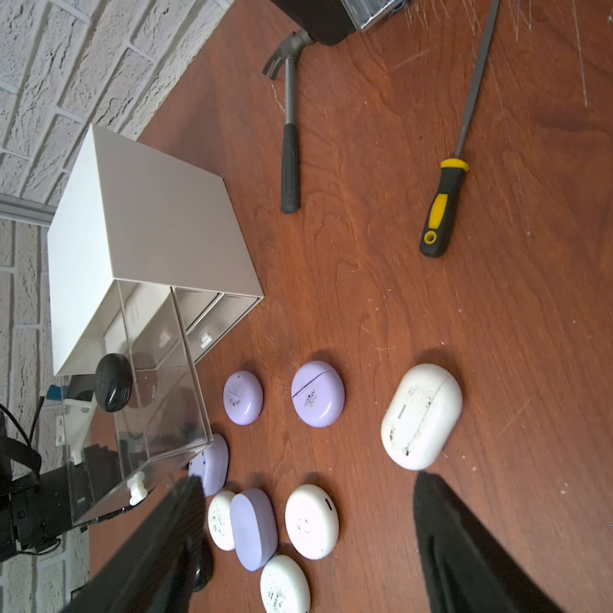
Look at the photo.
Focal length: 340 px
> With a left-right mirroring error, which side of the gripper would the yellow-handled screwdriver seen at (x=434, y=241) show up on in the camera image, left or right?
left
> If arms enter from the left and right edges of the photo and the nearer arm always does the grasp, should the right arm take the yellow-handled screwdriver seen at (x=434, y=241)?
yes
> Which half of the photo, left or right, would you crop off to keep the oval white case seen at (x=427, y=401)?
left
